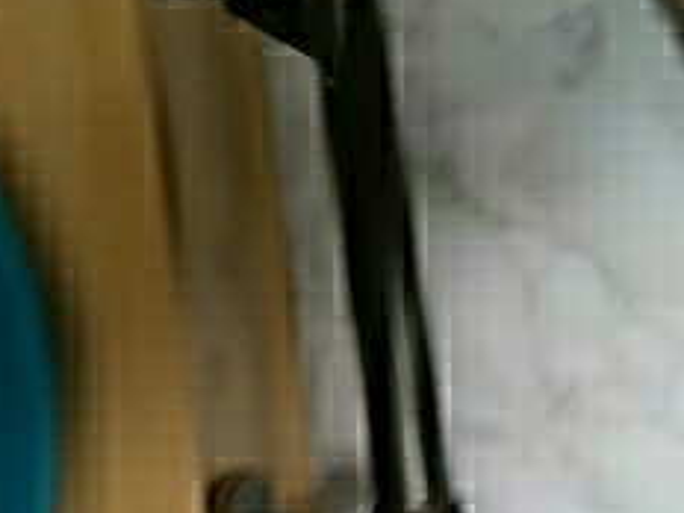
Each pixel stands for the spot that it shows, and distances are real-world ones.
Measured point to point, the point at <564, 260> and the point at <207, 222> are 0.136 meters apart.
In camera coordinates, the point at <72, 305> has a depth of 0.213 meters.
Seen from the camera, the point at <207, 222> lies further off than the point at <148, 434> by about 0.052 meters.
